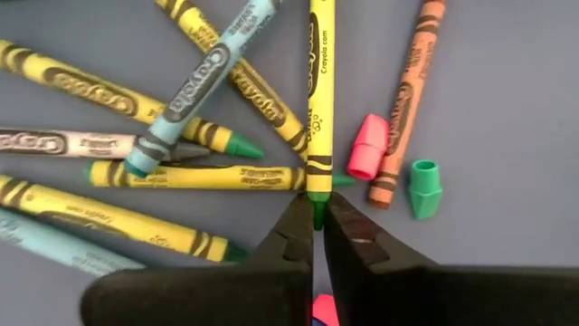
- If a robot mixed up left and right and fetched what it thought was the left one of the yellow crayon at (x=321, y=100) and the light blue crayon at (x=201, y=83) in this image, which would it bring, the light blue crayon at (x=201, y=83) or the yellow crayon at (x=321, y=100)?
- The yellow crayon.
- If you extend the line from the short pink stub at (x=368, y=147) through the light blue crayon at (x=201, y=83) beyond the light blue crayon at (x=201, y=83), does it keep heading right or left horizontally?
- Left.
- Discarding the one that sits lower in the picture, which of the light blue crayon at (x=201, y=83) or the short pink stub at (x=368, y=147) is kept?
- The light blue crayon.
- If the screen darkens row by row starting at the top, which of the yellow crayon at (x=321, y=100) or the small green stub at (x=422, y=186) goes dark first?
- The yellow crayon.
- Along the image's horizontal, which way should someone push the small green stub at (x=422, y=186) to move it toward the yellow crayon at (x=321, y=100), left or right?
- Left.
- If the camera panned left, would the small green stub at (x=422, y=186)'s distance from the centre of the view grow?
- Yes.
